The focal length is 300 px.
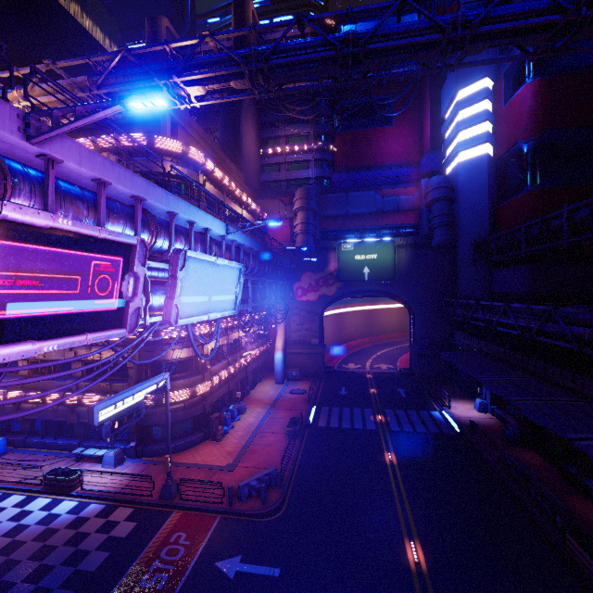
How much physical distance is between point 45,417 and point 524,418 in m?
37.4

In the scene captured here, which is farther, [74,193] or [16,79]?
[16,79]

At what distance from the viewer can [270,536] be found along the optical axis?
1456 cm

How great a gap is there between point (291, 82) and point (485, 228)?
3567 centimetres

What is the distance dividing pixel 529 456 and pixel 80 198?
2894cm

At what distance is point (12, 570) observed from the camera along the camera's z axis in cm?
1308

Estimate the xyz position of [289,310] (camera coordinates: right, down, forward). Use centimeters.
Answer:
(-98, 202, 4172)

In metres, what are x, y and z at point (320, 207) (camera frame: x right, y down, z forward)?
(3.36, -12.72, 42.19)

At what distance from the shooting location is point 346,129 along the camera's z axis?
1987 inches

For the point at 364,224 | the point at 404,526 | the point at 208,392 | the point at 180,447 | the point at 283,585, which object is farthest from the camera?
the point at 364,224

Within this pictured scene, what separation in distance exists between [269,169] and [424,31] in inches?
1609

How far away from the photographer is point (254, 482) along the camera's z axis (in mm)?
17375

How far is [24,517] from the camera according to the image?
53.2 ft

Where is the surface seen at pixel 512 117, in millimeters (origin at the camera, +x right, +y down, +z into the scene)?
(22187, -18386, 30406)

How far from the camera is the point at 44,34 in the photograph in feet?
215

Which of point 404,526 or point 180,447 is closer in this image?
point 404,526

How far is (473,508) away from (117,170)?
22.7 m

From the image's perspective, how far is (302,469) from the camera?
20062mm

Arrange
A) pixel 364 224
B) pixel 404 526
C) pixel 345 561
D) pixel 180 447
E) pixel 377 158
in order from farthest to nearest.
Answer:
pixel 377 158 > pixel 364 224 > pixel 180 447 > pixel 404 526 > pixel 345 561

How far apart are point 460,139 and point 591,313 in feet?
102

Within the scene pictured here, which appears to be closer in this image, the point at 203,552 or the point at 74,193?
the point at 74,193

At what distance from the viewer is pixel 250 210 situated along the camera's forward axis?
37.1 metres

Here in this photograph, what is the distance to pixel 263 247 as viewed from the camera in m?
24.4
